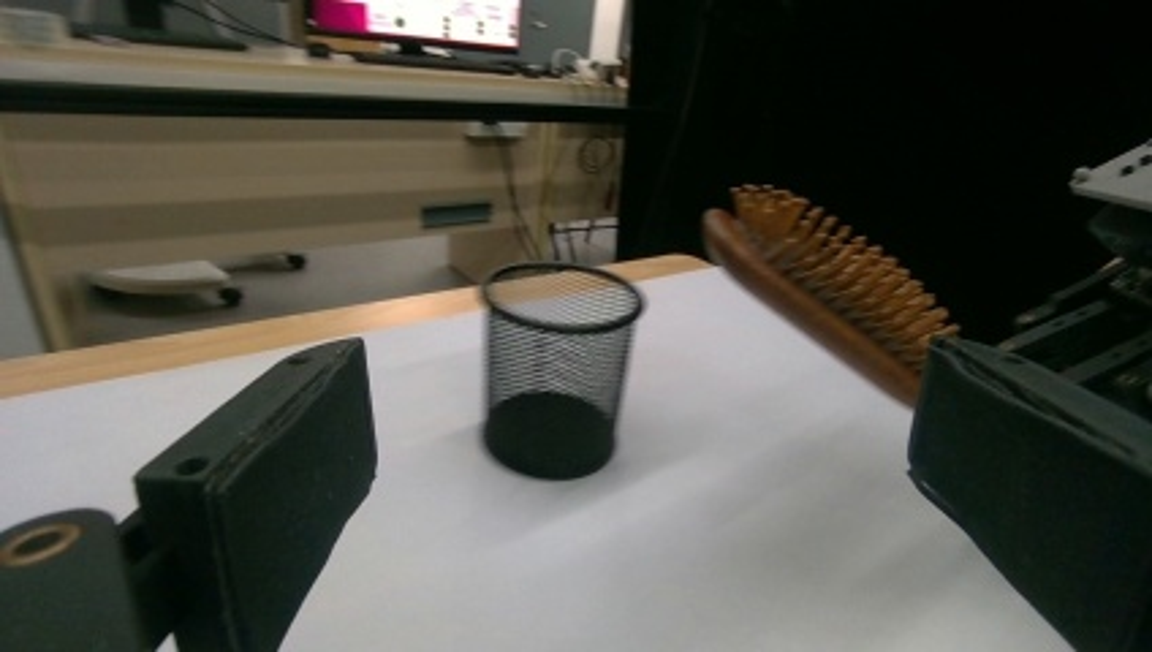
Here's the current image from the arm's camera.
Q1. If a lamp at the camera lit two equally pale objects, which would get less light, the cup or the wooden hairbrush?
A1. the cup

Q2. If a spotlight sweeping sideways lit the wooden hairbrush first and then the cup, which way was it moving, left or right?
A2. left

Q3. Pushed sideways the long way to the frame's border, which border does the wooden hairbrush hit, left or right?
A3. left

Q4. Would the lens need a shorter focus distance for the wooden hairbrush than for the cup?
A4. yes

